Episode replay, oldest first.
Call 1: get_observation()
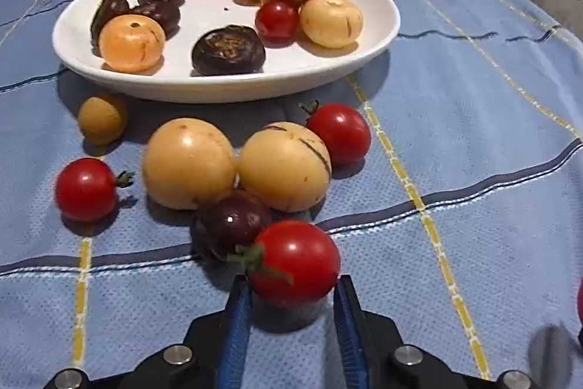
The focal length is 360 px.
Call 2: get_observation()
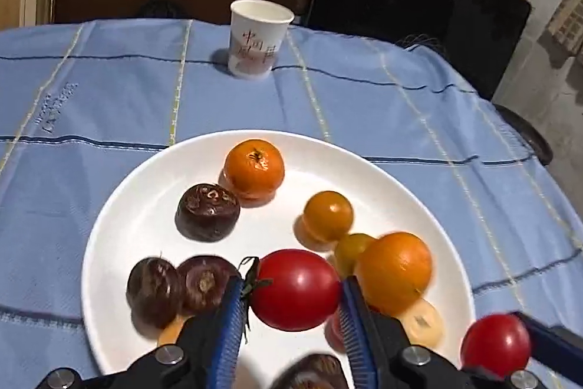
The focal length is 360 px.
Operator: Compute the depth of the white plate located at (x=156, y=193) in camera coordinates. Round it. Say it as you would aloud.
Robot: Twenty-four centimetres.
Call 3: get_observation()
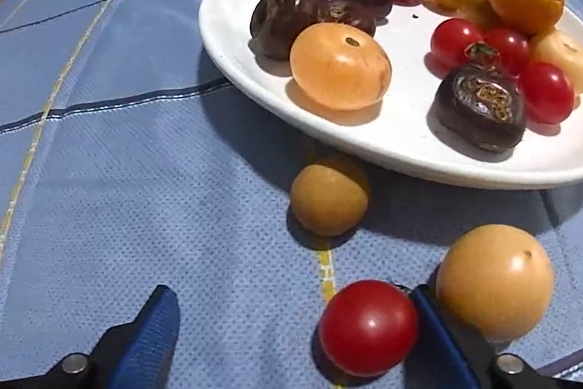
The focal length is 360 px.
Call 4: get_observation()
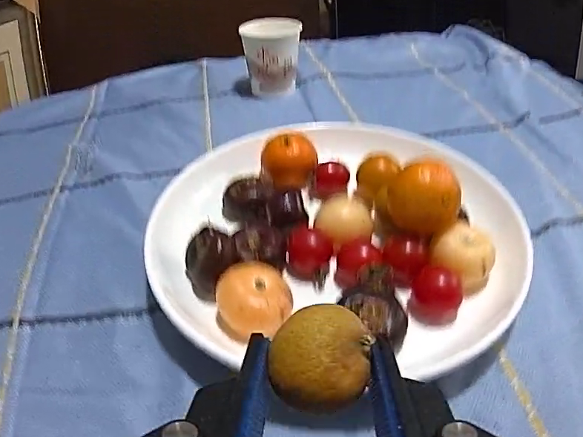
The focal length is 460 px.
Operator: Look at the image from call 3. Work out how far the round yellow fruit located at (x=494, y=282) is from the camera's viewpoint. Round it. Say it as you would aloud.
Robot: Nine centimetres.
